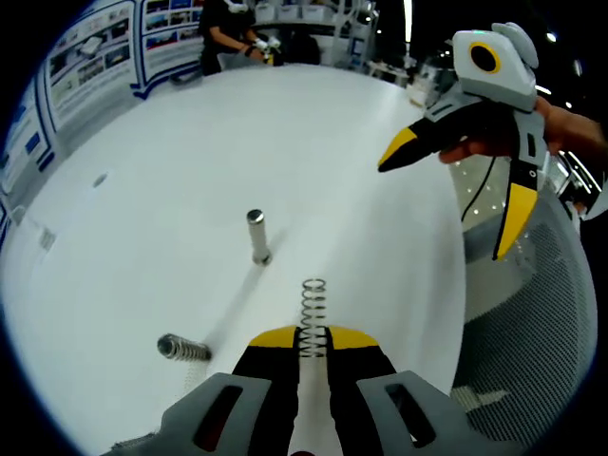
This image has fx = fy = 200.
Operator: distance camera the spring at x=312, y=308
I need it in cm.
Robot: about 15.0cm
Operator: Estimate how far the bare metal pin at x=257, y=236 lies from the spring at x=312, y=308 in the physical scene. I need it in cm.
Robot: about 6.9cm
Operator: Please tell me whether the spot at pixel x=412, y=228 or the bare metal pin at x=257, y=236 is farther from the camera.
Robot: the spot at pixel x=412, y=228
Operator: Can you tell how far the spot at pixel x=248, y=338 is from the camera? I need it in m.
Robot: about 0.134m
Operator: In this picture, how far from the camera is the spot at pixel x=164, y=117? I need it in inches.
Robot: about 15.1in
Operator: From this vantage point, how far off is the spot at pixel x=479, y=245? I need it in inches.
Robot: about 8.1in
